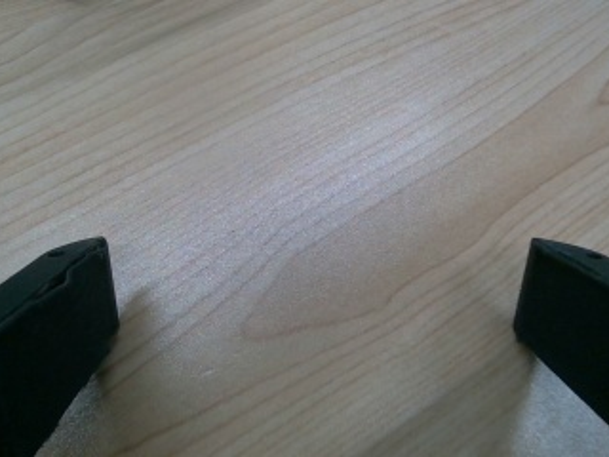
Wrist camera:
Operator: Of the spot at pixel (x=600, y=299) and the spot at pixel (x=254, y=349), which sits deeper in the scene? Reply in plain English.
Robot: My answer is the spot at pixel (x=254, y=349).
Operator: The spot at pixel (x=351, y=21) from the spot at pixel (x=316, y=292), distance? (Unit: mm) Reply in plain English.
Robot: Just about 98mm.
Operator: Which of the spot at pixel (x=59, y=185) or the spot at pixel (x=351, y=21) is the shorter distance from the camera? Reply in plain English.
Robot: The spot at pixel (x=59, y=185) is the nearer one.
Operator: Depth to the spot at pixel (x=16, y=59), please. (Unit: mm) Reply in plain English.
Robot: It's roughly 127mm from the lens.
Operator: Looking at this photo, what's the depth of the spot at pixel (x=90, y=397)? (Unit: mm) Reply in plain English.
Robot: Looks like 86mm.
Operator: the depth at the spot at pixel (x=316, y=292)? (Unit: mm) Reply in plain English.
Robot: I'd estimate 101mm.
